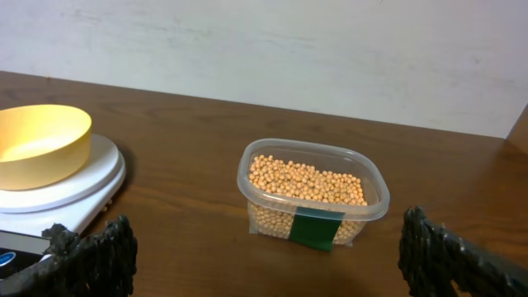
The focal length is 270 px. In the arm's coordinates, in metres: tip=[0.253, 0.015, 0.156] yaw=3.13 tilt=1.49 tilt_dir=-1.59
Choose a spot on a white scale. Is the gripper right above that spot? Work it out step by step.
White scale: pixel (67, 202)
Where the gripper would land: below the image
Error right in the image ≈ -0.187 m
Error up in the image ≈ 0.142 m
Image right, in the arm's axes = (cos(yaw), sin(yaw)) = (cos(3.13), sin(3.13)) = (-1.000, 0.012)
Image up, in the arm's axes = (-sin(yaw), cos(yaw)) = (-0.012, -1.000)
Move = error right × image right + error up × image up = -0.187 × (-1.000, 0.012) + 0.142 × (-0.012, -1.000) = (0.185, -0.144) m
New position = tip + move = (0.253, 0.015) + (0.185, -0.144) = (0.438, -0.129) m
Distance to move = √(0.185² + (-0.144)²) = 0.234 m
Lined up (within 0.02 m)? 0.234 ≥ 0.02, so no
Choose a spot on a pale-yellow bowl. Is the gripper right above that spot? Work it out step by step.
Pale-yellow bowl: pixel (44, 130)
Where the gripper would land: below the image
Error right in the image ≈ -0.257 m
Error up in the image ≈ 0.225 m
Image right, in the arm's axes = (cos(yaw), sin(yaw)) = (cos(3.13), sin(3.13)) = (-1.000, 0.012)
Image up, in the arm's axes = (-sin(yaw), cos(yaw)) = (-0.012, -1.000)
Move = error right × image right + error up × image up = -0.257 × (-1.000, 0.012) + 0.225 × (-0.012, -1.000) = (0.254, -0.228) m
New position = tip + move = (0.253, 0.015) + (0.254, -0.228) = (0.507, -0.213) m
Distance to move = √(0.254² + (-0.228)²) = 0.341 m
Lined up (within 0.02 m)? 0.341 ≥ 0.02, so no
